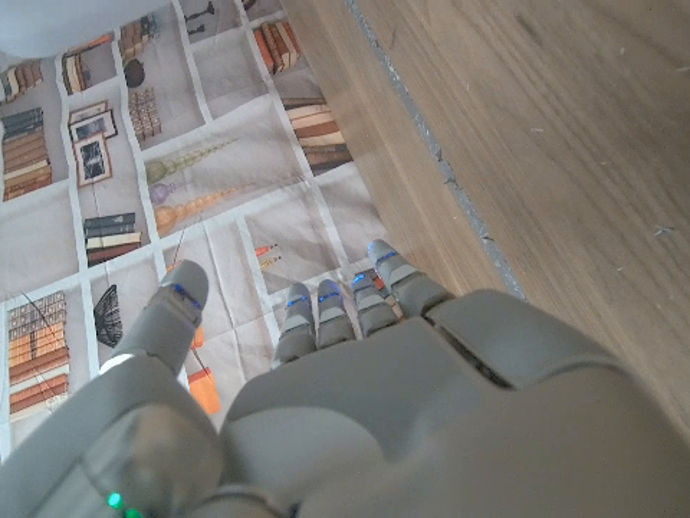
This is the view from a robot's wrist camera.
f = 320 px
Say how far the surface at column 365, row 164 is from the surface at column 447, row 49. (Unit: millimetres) about 312 mm
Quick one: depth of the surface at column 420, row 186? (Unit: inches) about 14.8 in
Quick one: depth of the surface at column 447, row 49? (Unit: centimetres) about 24.7 cm
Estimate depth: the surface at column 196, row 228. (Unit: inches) about 23.2 in
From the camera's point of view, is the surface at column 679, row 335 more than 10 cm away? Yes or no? yes
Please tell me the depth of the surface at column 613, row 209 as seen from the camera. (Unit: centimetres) about 17.0 cm
